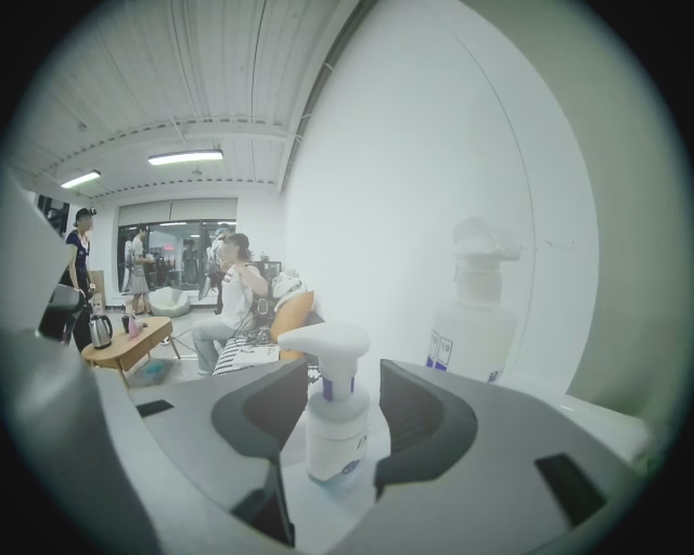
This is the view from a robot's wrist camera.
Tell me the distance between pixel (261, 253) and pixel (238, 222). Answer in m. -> About 0.94 m.
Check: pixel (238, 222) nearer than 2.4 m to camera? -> No.
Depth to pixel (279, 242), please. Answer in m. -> About 3.68 m.
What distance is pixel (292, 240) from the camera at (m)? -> About 2.21 m.
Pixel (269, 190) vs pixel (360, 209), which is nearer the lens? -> Pixel (360, 209).
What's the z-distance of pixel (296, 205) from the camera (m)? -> About 1.95 m.
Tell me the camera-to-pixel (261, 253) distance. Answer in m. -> About 3.57 m.
